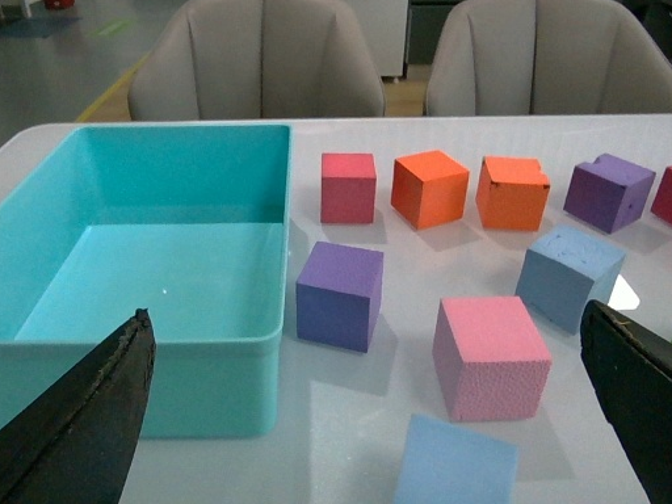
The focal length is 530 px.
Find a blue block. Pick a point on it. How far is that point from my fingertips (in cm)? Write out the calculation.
Where the fingertips would meet: at (351, 307), depth ≈ 10.2 cm
Blue block: at (453, 463), depth ≈ 27.5 cm
Forward = object depth - fingertip depth = 27.5 - 10.2 = 17.3 cm
Right of the fingertips ≈ 6.9 cm
Down from the fingertips ≈ 12.0 cm
Straight-line distance = √(forward² + right² + down²) = √(17.3² + 6.9² + 12.0²) = 22.2 cm
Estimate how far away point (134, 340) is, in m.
0.091
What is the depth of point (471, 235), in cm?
56.8
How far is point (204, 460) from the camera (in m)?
0.346
